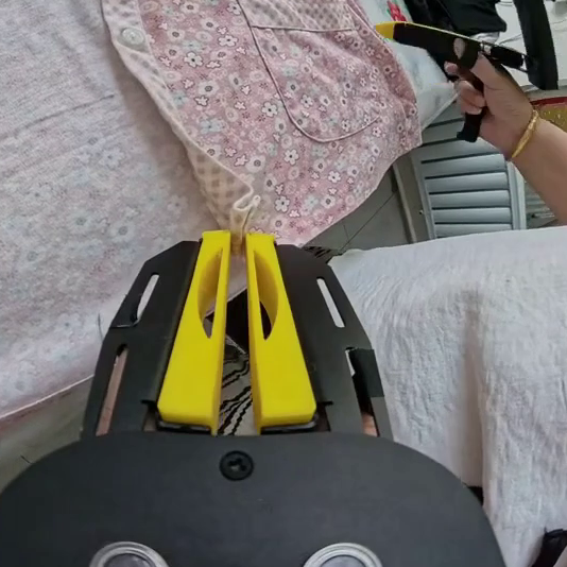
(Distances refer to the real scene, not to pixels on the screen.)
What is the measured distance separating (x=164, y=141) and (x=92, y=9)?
0.349 feet

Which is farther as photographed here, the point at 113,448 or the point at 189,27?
the point at 189,27

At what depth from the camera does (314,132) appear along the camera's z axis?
0.230 meters

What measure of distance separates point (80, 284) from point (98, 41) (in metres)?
0.147

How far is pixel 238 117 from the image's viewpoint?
0.608 ft

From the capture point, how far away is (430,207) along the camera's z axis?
1.988m

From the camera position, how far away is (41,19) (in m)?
0.090

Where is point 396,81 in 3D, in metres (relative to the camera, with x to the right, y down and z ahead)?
(0.151, -0.245, 0.307)

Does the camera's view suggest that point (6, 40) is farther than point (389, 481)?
Yes

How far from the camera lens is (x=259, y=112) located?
0.641 ft

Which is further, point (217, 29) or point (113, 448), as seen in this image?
point (217, 29)

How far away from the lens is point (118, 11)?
118mm

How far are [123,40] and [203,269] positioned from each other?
16.2 cm

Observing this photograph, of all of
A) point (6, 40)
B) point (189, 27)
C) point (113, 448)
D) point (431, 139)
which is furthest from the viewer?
point (431, 139)

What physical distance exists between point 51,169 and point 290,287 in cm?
13.6

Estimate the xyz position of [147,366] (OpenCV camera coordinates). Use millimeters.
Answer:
(-33, 22, 69)

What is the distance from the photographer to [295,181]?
0.733 feet

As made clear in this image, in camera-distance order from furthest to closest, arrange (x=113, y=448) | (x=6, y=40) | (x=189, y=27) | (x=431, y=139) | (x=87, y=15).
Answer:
(x=431, y=139) → (x=189, y=27) → (x=87, y=15) → (x=6, y=40) → (x=113, y=448)

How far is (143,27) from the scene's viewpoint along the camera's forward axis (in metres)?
0.132

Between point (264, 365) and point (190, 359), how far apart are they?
0.062 feet

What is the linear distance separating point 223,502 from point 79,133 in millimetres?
174

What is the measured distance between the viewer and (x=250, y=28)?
18.3 cm

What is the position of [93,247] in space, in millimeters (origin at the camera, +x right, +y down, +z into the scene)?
(-99, -16, 136)
